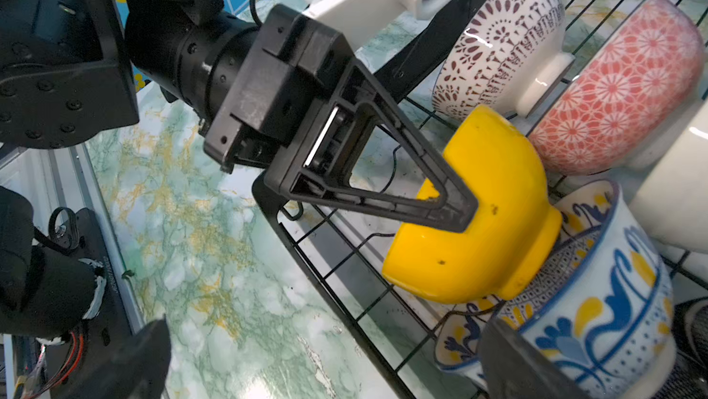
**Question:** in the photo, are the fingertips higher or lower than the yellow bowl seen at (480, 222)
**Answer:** The fingertips are lower in the photo.

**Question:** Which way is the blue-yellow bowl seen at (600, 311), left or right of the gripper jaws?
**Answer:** The blue-yellow bowl seen at (600, 311)? right.

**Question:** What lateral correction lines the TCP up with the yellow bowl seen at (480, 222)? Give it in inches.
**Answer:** Around 2.8 inches right.

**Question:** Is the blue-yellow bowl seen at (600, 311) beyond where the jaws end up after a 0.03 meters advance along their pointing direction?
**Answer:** No

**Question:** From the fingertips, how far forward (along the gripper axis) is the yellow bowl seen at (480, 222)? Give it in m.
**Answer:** I'd say 0.051 meters.

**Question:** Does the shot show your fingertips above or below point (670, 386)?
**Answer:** The fingertips appear above point (670, 386) in the shot.

